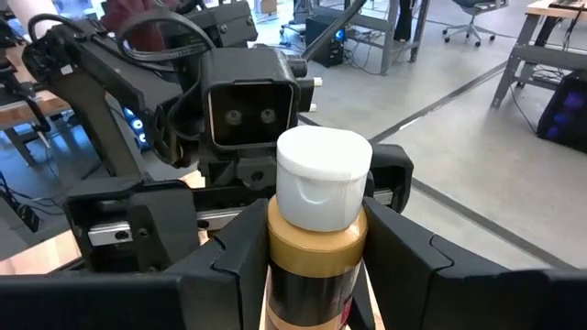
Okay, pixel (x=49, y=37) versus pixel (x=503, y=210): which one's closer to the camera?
pixel (x=49, y=37)
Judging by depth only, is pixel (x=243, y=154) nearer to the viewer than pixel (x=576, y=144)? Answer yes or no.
yes
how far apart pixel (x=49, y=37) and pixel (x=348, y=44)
3.74 metres
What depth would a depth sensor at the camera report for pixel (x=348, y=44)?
3.69 metres
